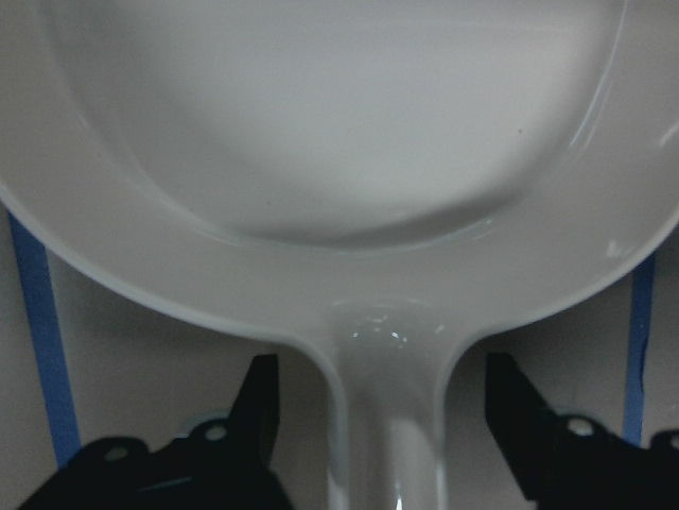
Operator: How much distance separates the camera from the spot at pixel (82, 333) in cm? Format: JSON
Robot: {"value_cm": 17.8}
Operator: How far does the camera sit from the spot at pixel (266, 414) in cm? Format: JSON
Robot: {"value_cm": 11.8}
Operator: If I drew a straight line from the spot at pixel (266, 414) to the spot at pixel (349, 64), how long would it be in cm? Format: JSON
Robot: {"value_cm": 12.2}
